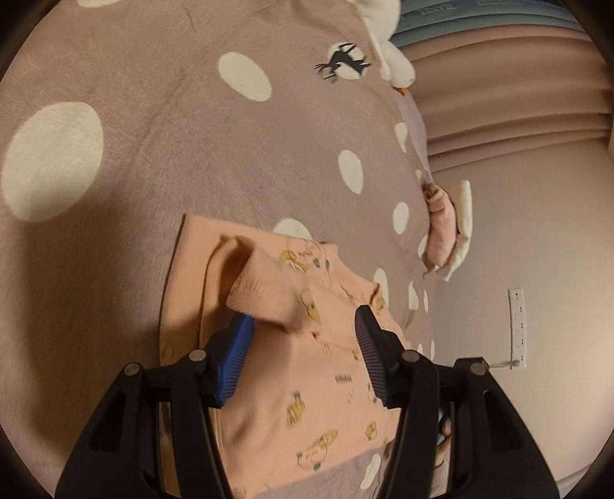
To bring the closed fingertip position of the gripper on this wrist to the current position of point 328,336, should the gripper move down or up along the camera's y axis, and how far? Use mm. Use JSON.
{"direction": "down", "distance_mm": 31}

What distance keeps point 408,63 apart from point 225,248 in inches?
34.16

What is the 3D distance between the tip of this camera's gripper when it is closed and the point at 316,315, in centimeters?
3.6

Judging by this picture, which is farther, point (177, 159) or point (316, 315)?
point (316, 315)

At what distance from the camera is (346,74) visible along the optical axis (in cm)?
26.6

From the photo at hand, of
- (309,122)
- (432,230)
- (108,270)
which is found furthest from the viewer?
(432,230)

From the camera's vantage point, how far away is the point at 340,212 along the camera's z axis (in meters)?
0.282

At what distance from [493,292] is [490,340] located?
248mm

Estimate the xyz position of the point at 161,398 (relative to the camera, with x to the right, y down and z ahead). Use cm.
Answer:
(-5.4, 5.4, 6.2)

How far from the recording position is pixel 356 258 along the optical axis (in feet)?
0.975

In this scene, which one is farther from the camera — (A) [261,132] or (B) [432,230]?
(B) [432,230]

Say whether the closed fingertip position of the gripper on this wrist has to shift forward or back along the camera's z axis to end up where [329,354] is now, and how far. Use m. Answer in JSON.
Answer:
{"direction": "forward", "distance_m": 0.043}

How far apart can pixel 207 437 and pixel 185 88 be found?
196 millimetres

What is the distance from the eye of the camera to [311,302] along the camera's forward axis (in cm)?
16.5

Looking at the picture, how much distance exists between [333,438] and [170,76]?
319 millimetres

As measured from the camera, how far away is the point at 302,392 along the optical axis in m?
0.138

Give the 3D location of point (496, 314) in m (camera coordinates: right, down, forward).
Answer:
(0.955, 0.317, 0.883)

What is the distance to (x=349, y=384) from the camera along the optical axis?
0.192 m

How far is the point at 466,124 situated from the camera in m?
1.000

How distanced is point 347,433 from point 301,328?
137 mm

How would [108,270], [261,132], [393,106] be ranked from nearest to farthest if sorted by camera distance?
[108,270], [261,132], [393,106]

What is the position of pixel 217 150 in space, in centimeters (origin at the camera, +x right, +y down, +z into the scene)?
(-6.4, -7.2, 14.7)

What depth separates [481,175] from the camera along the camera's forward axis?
1.159 metres

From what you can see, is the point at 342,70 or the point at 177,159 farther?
the point at 342,70

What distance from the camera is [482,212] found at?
3.615 feet

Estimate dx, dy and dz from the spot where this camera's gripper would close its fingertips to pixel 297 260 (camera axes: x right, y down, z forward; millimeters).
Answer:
(-8, -28, 64)

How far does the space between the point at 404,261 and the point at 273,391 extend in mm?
430
